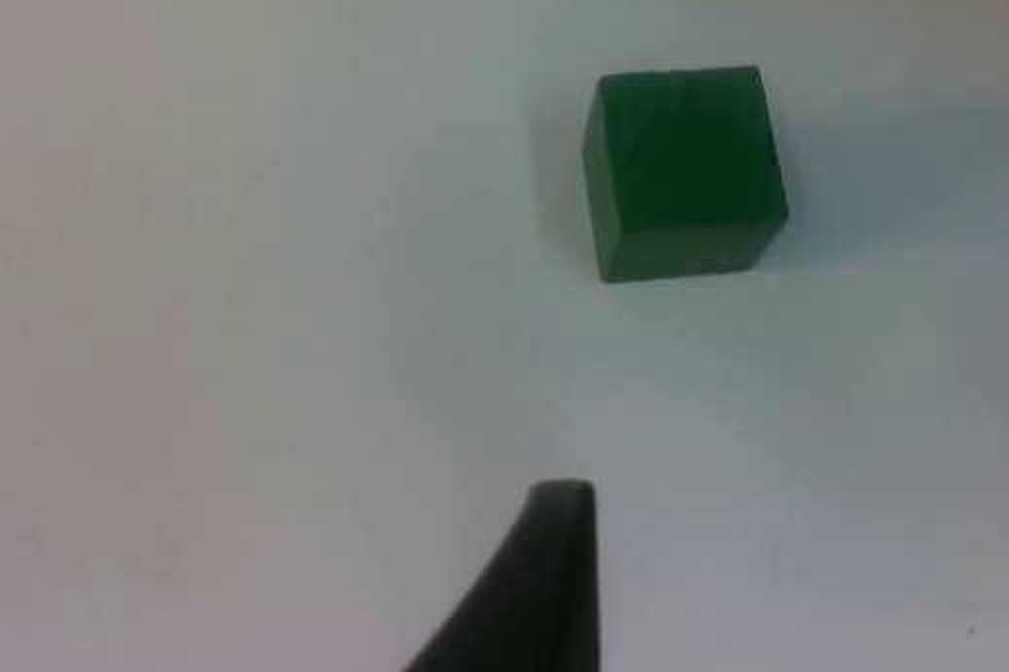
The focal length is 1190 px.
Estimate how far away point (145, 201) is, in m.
0.36
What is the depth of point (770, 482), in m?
0.35
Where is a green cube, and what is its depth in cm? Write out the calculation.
Location: (682, 162)
Opposite edges: (677, 73), (693, 273)
Span in the image = sqrt((693 - 677)**2 + (273 - 73)**2) = 201 px
Physical span ~ 6.2 cm
Distance from the camera = focal length * physical span / span in the image = 1190 * 6.2 / 201 = 36.7 cm
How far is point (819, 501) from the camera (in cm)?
35.5
